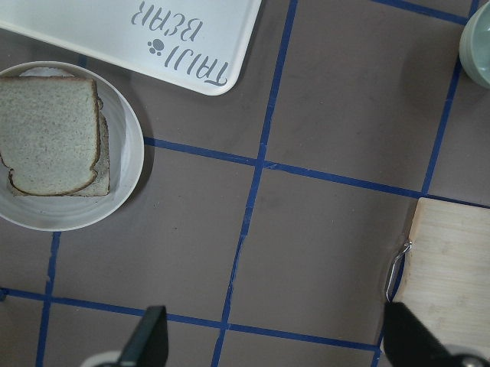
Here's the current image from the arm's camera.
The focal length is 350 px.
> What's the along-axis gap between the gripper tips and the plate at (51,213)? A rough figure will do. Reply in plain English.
Still 29 centimeters.
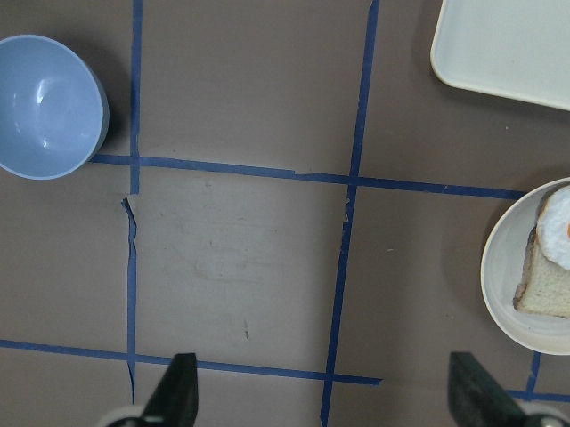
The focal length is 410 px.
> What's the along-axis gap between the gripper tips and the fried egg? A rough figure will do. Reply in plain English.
Still 27 centimeters.
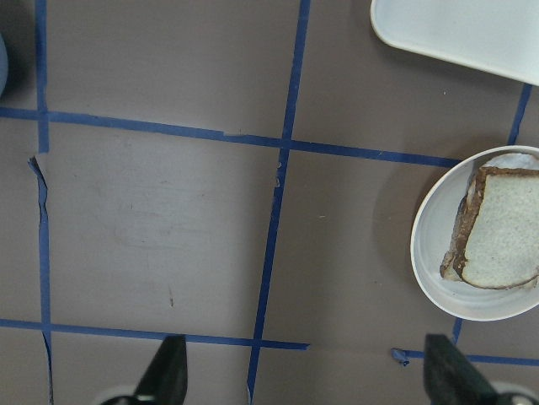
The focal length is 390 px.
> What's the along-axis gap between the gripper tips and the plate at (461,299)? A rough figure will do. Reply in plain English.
Still 28 centimeters.
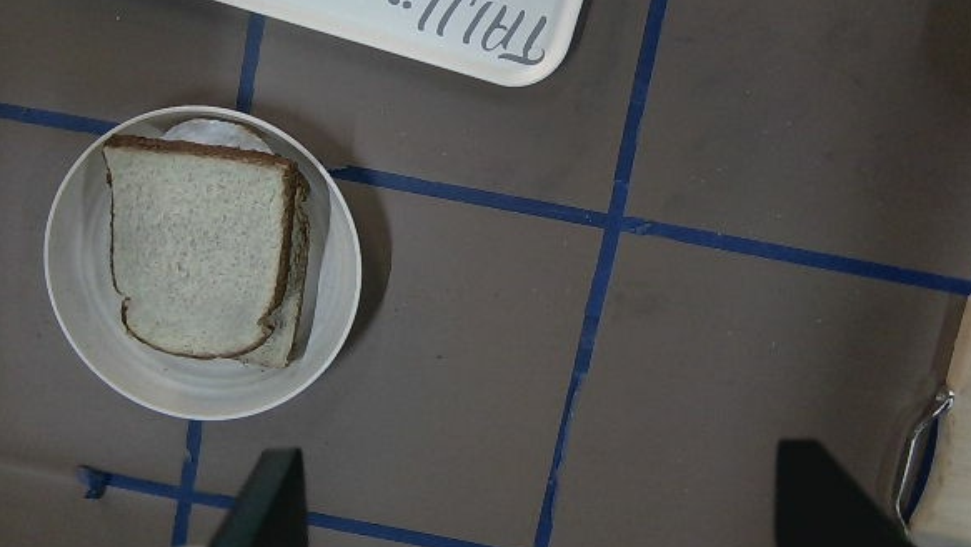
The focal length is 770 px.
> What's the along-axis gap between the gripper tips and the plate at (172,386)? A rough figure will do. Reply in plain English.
Still 34 centimeters.
